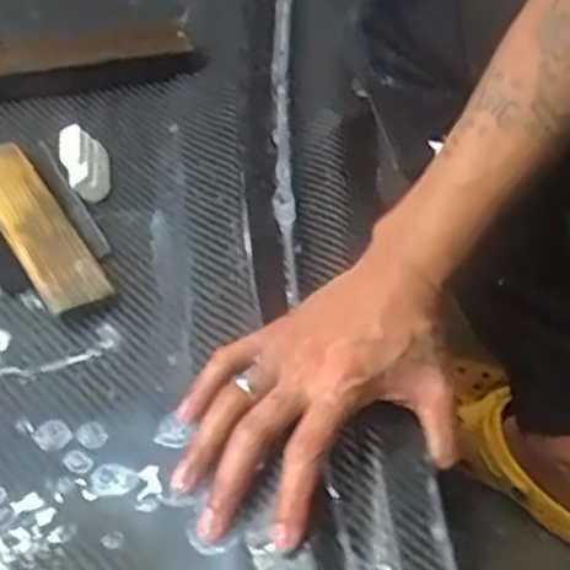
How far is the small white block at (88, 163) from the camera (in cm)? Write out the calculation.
Endpoints: (71, 123), (101, 201)
Actual size ≈ 5.5 cm
Size in the image = √((101 - 71)² + (201 - 123)²) = 84 px
Focal length ≈ 860 px
Distance = focal length · actual size / size in the image = 860 · 5.5 / 84 = 56.3 cm
